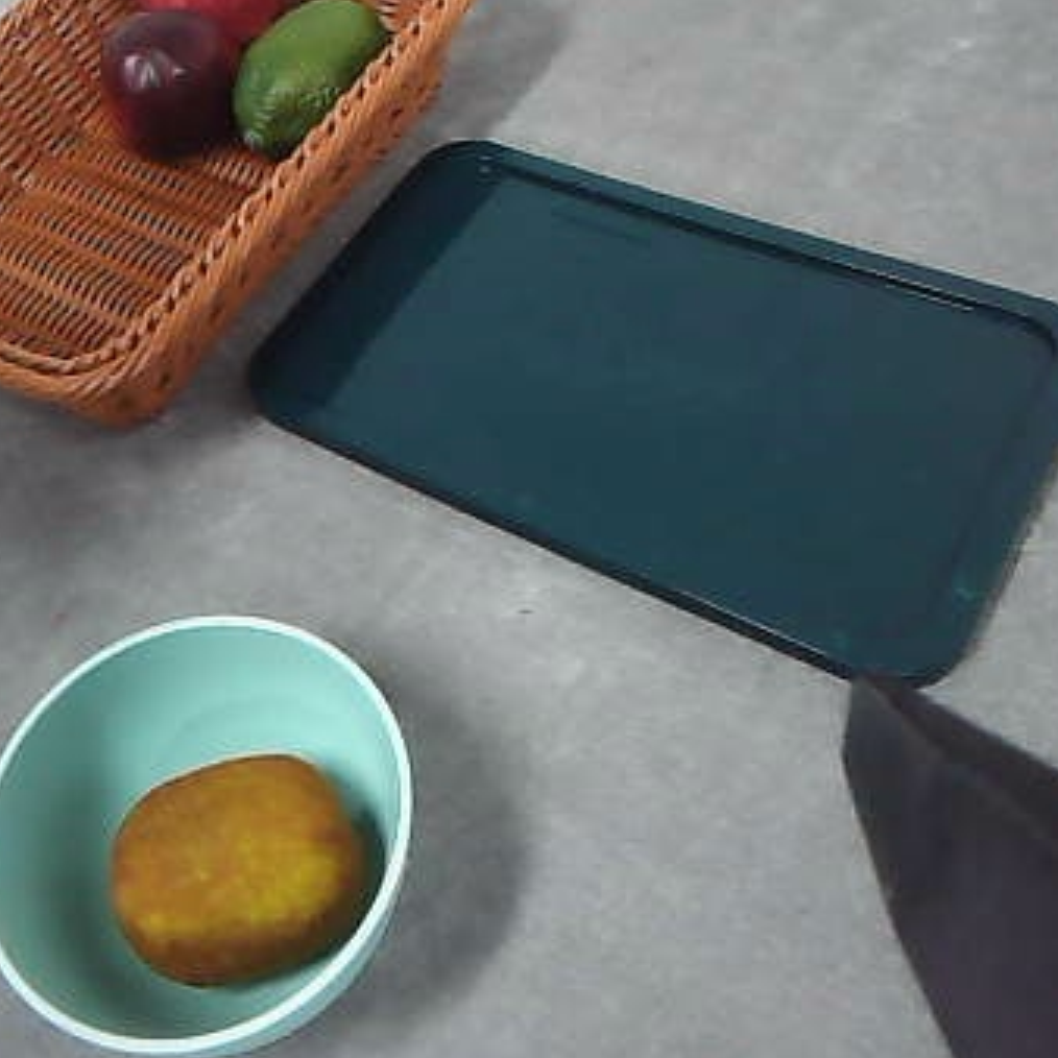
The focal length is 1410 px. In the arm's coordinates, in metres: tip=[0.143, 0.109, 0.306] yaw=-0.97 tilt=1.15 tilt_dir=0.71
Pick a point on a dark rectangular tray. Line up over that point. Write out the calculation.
Dark rectangular tray: at (777, 427)
Where the gripper would land: below the image
Offset right in the image ≈ 0.091 m
Offset up in the image ≈ 0.259 m
Image right, in the arm's axes = (cos(yaw), sin(yaw)) = (cos(-0.97), sin(-0.97)) = (0.565, -0.825)
Image up, in the arm's axes = (-sin(yaw), cos(yaw)) = (0.825, 0.565)
Move = offset right · image right + offset up · image up = 0.091 · (0.565, -0.825) + 0.259 · (0.825, 0.565) = (0.265, 0.071) m
New position = tip + move = (0.143, 0.109) + (0.265, 0.071) = (0.408, 0.180) m
Length of the move = √(0.265² + 0.071²) = 0.274 m
Lined up before moving (within 0.02 m)? 0.274 ≥ 0.02, so no
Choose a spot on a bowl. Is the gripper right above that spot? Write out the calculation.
Bowl: at (192, 693)
Where the gripper would land: below the image
Offset right in the image ≈ -0.101 m
Offset up in the image ≈ 0.165 m
Image right, in the arm's axes = (cos(yaw), sin(yaw)) = (cos(-0.97), sin(-0.97)) = (0.565, -0.825)
Image up, in the arm's axes = (-sin(yaw), cos(yaw)) = (0.825, 0.565)
Move = offset right · image right + offset up · image up = -0.101 · (0.565, -0.825) + 0.165 · (0.825, 0.565) = (0.079, 0.177) m
New position = tip + move = (0.143, 0.109) + (0.079, 0.177) = (0.222, 0.286) m
Length of the move = √(0.079² + 0.177²) = 0.194 m
Lined up (within 0.02 m)? 0.194 ≥ 0.02, so no
